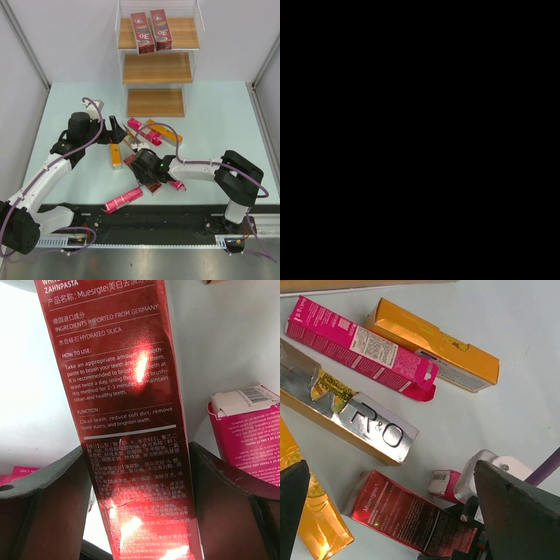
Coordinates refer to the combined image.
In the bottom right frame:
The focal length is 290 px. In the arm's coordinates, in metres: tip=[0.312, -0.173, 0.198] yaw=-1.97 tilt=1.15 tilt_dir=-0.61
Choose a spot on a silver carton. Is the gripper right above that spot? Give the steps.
Silver carton: pixel (333, 407)
Going straight down, the gripper lands at: (320, 484)
Gap right in the picture ≈ 0.001 m
Gap up in the picture ≈ 0.077 m
Picture right, in the arm's axes = (cos(yaw), sin(yaw)) = (cos(-1.97), sin(-1.97)) = (-0.389, -0.921)
Picture up, in the arm's axes = (-sin(yaw), cos(yaw)) = (0.921, -0.389)
Move = gap right · picture right + gap up · picture up = 0.001 · (-0.389, -0.921) + 0.077 · (0.921, -0.389) = (0.071, -0.031) m
New position = tip + move = (0.312, -0.173) + (0.071, -0.031) = (0.383, -0.204) m
Distance to move = √(0.071² + (-0.031)²) = 0.077 m
Lined up (within 0.02 m)? 0.077 ≥ 0.02, so no
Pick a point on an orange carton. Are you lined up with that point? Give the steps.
Orange carton: pixel (280, 455)
Going straight down, the gripper lands at: (320, 484)
Gap right in the picture ≈ -0.046 m
Gap up in the picture ≈ 0.024 m
Picture right, in the arm's axes = (cos(yaw), sin(yaw)) = (cos(-1.97), sin(-1.97)) = (-0.389, -0.921)
Picture up, in the arm's axes = (-sin(yaw), cos(yaw)) = (0.921, -0.389)
Move = gap right · picture right + gap up · picture up = -0.046 · (-0.389, -0.921) + 0.024 · (0.921, -0.389) = (0.040, 0.033) m
New position = tip + move = (0.312, -0.173) + (0.040, 0.033) = (0.352, -0.140) m
Distance to move = √(0.040² + 0.033²) = 0.052 m
Lined up (within 0.02 m)? 0.052 ≥ 0.02, so no
